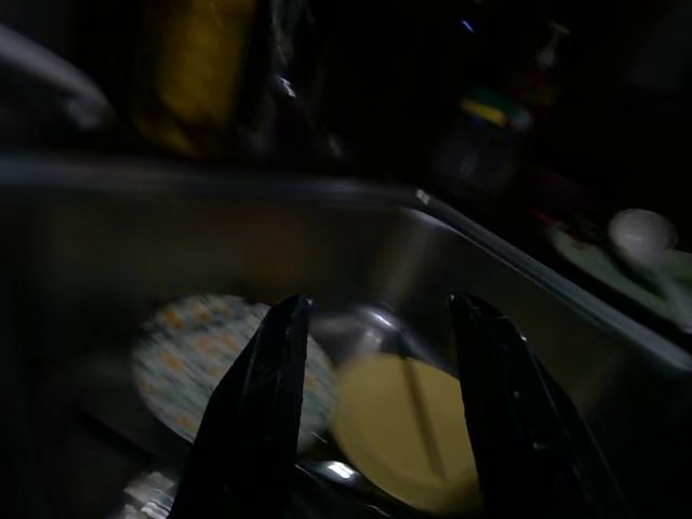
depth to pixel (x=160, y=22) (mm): 377
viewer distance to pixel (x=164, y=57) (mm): 388
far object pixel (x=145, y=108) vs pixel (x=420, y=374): pixel (x=420, y=374)
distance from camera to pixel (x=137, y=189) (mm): 367
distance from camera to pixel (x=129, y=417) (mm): 357
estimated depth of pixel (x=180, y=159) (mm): 405
